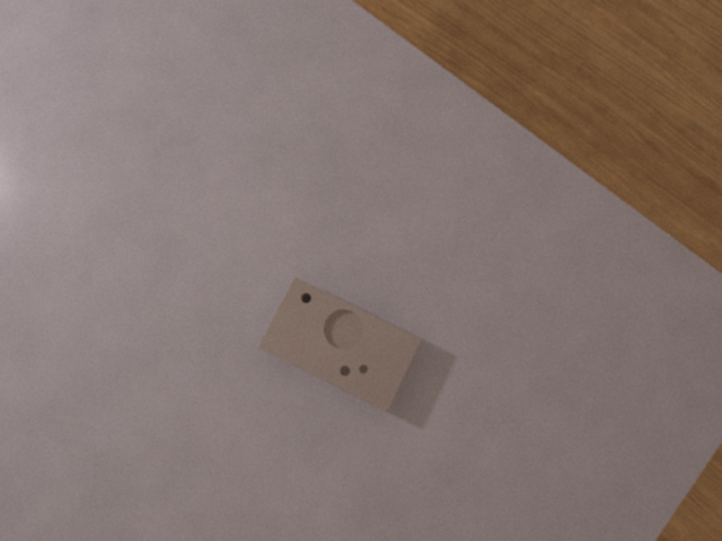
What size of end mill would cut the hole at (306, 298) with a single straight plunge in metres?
0.010

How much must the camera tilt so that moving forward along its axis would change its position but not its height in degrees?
81

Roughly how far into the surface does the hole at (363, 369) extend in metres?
0.004

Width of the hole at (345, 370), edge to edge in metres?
0.010

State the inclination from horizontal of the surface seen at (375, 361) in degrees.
0

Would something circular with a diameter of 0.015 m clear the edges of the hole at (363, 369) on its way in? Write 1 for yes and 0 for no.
0

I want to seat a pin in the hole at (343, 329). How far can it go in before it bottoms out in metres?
0.005

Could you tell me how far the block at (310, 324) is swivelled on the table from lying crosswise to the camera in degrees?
26

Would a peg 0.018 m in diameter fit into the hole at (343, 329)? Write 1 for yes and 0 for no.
1

